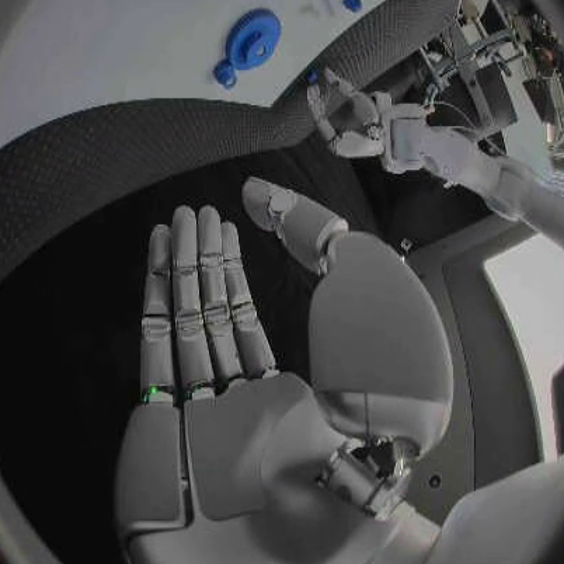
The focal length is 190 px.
As far as I can tell, the surface at x=251, y=141 is 38.9 centimeters from the camera.
The camera's distance to the surface at x=274, y=87 comes out to 24.2 centimeters.
Checking the surface at x=343, y=63 against the surface at x=227, y=83, the one with less depth is the surface at x=227, y=83.
The distance from the camera to the surface at x=229, y=84 is 14.9 centimeters.
Of the surface at x=190, y=163 and the surface at x=132, y=185, the camera is closer to the surface at x=132, y=185.
distance from the surface at x=251, y=141 to the surface at x=132, y=185 is roughly 28.0 centimeters
